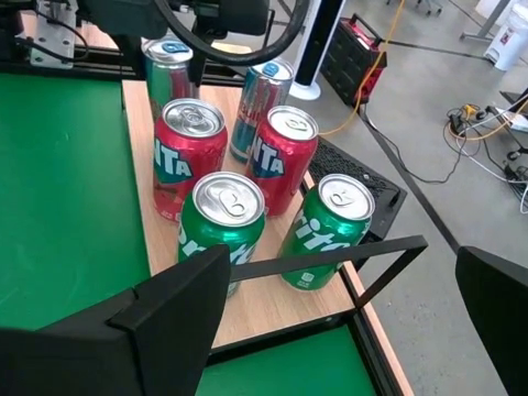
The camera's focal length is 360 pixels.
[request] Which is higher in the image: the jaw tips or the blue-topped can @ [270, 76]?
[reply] The blue-topped can @ [270, 76].
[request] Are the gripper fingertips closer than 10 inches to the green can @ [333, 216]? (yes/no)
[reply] Yes.
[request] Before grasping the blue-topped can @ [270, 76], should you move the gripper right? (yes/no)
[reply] No.
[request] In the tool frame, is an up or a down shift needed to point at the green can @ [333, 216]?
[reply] Down.
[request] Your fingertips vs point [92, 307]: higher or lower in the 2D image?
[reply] Higher.
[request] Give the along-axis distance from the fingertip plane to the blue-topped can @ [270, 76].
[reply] 12.4 inches.
